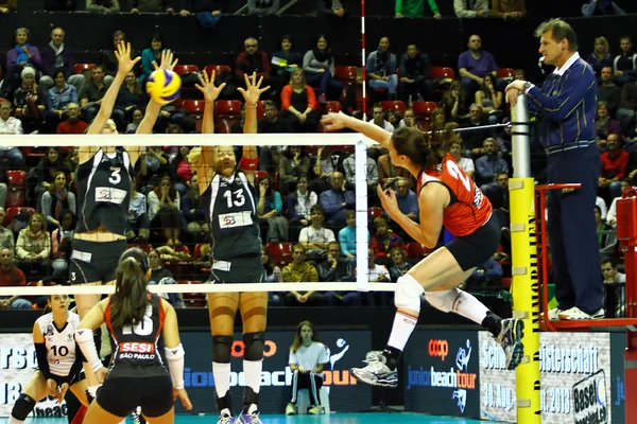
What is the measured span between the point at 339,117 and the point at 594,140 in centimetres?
194

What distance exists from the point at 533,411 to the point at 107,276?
440 cm

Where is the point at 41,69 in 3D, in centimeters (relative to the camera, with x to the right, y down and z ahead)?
(-492, -254, 1919)

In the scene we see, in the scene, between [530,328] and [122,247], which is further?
[122,247]

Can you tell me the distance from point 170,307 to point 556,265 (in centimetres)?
301

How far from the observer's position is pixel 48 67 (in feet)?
63.2

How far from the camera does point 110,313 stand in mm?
8164

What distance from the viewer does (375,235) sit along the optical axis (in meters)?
16.4

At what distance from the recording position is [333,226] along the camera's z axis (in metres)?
16.5

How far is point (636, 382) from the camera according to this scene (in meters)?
8.05

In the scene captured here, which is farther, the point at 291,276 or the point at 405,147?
the point at 291,276

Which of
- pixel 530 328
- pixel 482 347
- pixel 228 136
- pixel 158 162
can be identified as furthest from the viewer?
pixel 158 162

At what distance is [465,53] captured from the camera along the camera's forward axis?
2102 centimetres

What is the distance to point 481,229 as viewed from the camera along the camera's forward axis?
25.9 ft

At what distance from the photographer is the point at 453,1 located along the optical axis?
73.5 ft

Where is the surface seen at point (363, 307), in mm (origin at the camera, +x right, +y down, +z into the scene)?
(671, 1428, 16031)

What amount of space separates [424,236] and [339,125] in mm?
1223

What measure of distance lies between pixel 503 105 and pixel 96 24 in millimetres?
7853

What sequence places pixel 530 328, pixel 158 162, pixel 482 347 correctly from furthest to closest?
pixel 158 162 → pixel 482 347 → pixel 530 328

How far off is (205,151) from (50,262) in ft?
17.0

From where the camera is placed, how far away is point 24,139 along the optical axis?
384 inches

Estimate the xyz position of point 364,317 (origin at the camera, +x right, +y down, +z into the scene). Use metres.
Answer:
(0.69, 1.57, 16.02)

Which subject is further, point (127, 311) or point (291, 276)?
point (291, 276)
